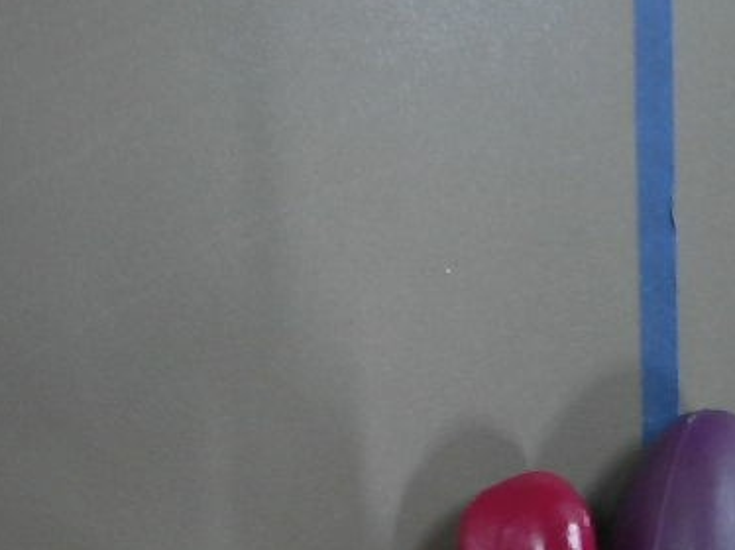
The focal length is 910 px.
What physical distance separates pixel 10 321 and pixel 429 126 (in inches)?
3.54

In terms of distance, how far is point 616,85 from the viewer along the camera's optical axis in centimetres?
20.4

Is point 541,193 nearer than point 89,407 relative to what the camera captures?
No

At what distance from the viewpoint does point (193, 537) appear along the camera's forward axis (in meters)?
0.173

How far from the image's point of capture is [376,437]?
184 mm

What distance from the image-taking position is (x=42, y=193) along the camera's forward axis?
0.170 meters

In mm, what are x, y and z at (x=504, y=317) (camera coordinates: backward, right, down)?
(-193, 29, 9)

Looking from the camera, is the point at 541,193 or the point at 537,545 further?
the point at 541,193

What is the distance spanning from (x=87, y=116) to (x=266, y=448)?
0.071 m

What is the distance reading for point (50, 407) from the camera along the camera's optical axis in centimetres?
16.8

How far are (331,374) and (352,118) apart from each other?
0.052m

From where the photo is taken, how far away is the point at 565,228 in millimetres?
199

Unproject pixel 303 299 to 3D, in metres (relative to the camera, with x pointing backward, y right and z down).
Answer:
(-0.182, -0.013, 0.005)

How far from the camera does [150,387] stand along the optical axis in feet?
0.567

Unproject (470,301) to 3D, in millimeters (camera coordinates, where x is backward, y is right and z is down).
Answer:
(-192, 22, 6)

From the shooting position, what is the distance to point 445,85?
0.193 meters

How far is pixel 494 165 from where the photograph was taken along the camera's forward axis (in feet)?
0.640

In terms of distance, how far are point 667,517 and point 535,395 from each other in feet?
0.124

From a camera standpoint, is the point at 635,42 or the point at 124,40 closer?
the point at 124,40
